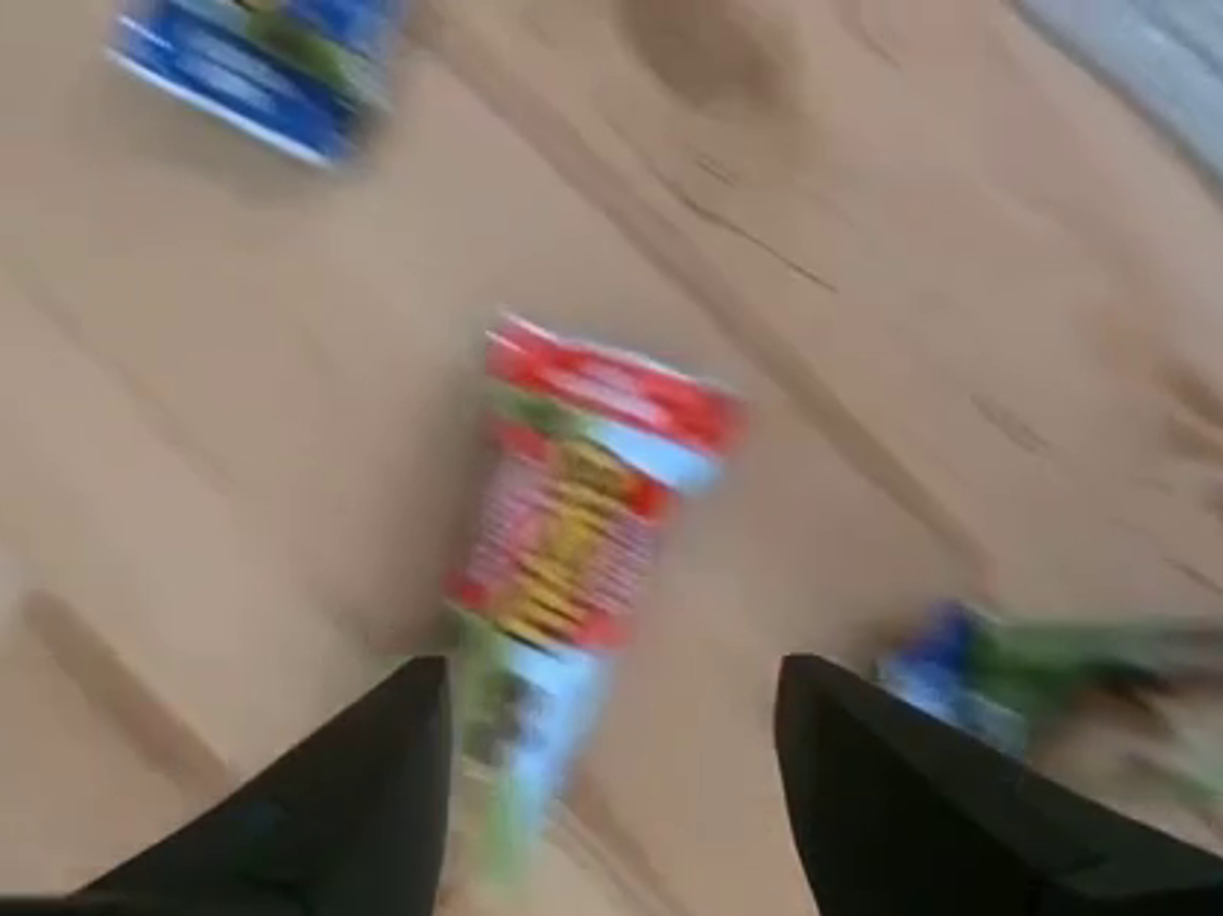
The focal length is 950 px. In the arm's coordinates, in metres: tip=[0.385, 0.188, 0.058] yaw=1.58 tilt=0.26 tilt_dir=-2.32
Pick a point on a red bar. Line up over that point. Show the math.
Red bar: at (551, 598)
Where the gripper would land: (645, 576)
Offset right in the image ≈ -0.015 m
Offset up in the image ≈ -0.002 m
Image right, in the arm's axes = (cos(yaw), sin(yaw)) = (cos(1.58), sin(1.58)) = (-0.009, 1.000)
Image up, in the arm's axes = (-sin(yaw), cos(yaw)) = (-1.000, -0.009)
Move = offset right × image right + offset up × image up = -0.015 × (-0.009, 1.000) + (-0.002) × (-1.000, -0.009) = (0.002, -0.015) m
Target = tip + move = (0.385, 0.188) + (0.002, -0.015) = (0.387, 0.173) m
Distance to move = √(0.002² + (-0.015)²) = 0.015 m
Lined up before moving (within 0.02 m)? 0.015 < 0.02, so yes
